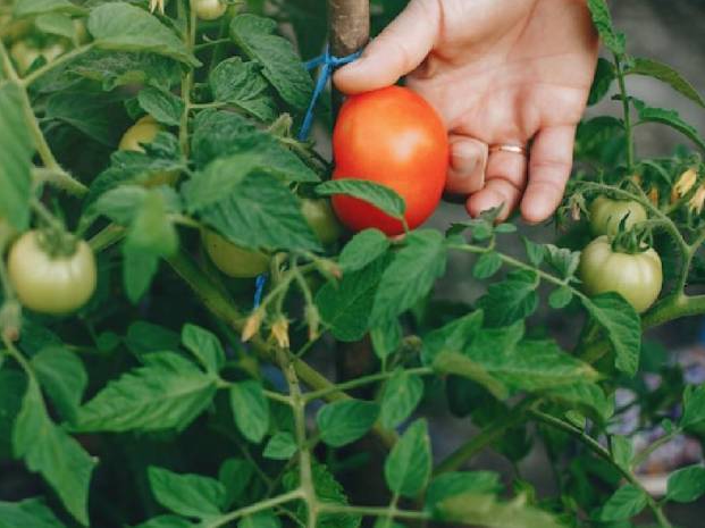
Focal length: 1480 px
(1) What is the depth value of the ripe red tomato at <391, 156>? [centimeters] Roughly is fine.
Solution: 87 cm or so.
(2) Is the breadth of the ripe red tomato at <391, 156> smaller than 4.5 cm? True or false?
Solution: False
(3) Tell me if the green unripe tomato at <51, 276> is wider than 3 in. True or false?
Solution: False
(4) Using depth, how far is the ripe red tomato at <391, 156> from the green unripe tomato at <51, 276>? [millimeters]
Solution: They're about 248 mm apart.
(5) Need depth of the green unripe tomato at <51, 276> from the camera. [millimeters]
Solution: It's 717 mm away.
